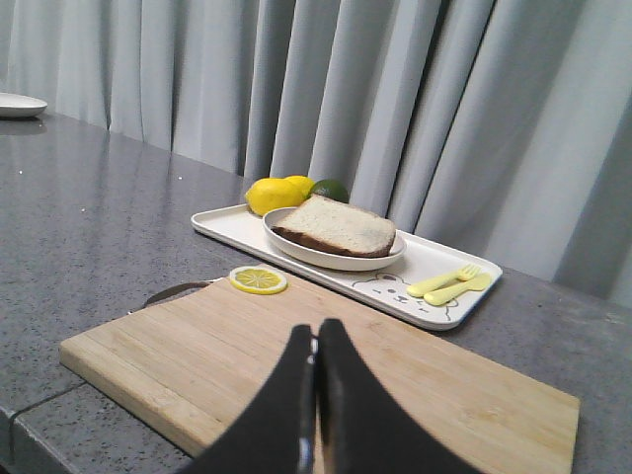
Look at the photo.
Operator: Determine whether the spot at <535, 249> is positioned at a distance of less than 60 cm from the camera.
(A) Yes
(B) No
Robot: B
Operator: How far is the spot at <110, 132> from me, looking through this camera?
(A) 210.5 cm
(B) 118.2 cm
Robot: B
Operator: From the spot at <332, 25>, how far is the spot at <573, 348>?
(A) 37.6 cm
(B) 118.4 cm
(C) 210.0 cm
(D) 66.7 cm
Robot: D
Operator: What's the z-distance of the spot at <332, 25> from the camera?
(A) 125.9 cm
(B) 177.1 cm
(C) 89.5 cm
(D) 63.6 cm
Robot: C
